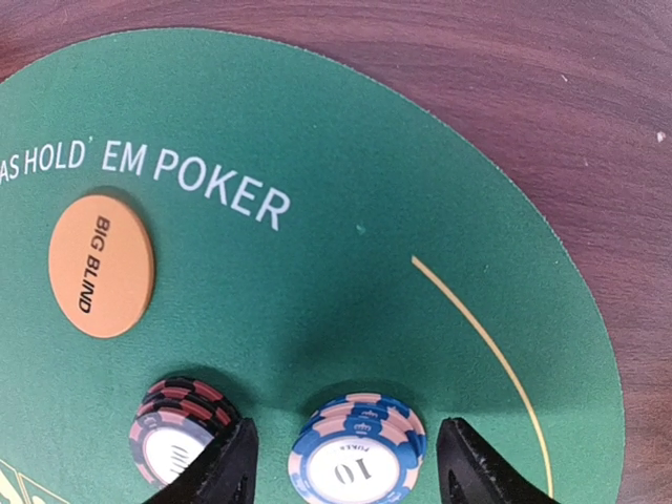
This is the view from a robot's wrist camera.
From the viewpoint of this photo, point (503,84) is 0.099 m away.
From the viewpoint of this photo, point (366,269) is 0.101 m away.
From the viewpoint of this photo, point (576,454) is 0.102 m away.
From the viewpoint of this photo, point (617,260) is 0.100 m away.
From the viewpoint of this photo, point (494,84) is 0.100 m away.
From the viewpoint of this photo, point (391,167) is 0.100 m away.
